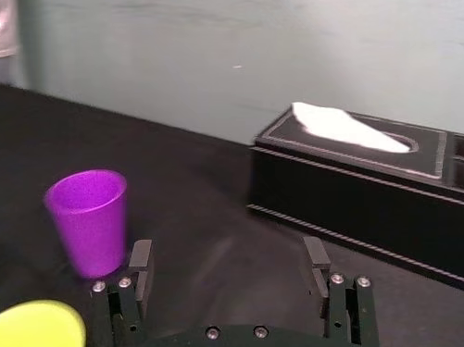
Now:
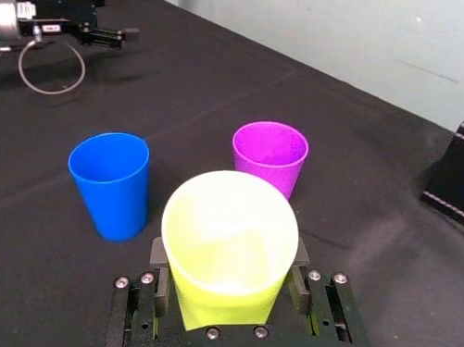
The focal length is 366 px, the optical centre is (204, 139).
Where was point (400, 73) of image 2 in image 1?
[236, 114]
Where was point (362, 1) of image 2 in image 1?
[190, 58]
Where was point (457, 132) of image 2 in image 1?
[255, 146]
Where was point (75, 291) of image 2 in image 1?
out of view
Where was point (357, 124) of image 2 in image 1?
[193, 161]
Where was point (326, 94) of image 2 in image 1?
[164, 141]
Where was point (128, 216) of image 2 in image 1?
out of view
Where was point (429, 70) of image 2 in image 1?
[256, 107]
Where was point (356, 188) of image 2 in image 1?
[193, 217]
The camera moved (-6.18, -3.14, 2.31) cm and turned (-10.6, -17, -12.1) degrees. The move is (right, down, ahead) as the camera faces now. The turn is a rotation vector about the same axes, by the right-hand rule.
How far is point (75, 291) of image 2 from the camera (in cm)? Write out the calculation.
Match in image 1: out of view, so can't triangulate
Depth ~ 28.7 cm
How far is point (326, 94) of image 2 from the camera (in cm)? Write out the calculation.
Match in image 1: (164, 141)
Lens distortion: small
With the camera's turn undone = (164, 141) rotated by (10.6, 17, 12.1) degrees = (281, 75)
Disparity in x = 281 - 326 = -45 px
Pixels from centre = 281 - 204 = 77 px
Depth = (focal length * move right - pixels from centre * move ahead) / disparity = (366 * (-6.18) - 77 * 2.31) / (-45) = (-2261.88 - 177.87) / (-45) = -2439.75 / (-45) = 54.2 cm
